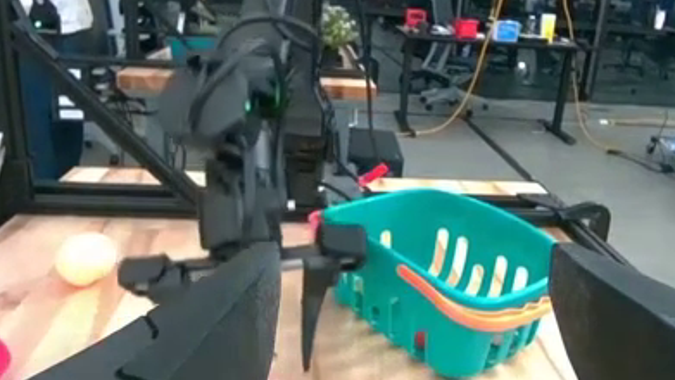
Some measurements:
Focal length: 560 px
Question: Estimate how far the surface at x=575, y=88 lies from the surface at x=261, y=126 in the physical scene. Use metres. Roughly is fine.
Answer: 5.15m

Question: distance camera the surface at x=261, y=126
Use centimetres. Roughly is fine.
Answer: 43cm

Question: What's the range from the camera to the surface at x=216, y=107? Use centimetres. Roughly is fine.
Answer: 38cm

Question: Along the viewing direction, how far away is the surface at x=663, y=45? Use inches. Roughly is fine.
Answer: 188in

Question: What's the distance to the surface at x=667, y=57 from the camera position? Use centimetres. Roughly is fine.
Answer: 482cm

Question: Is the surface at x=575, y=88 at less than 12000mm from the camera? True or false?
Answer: true

